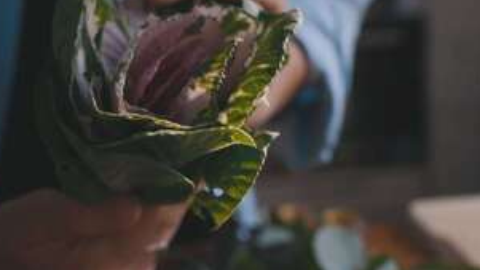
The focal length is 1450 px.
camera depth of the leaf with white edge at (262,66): 718 millimetres
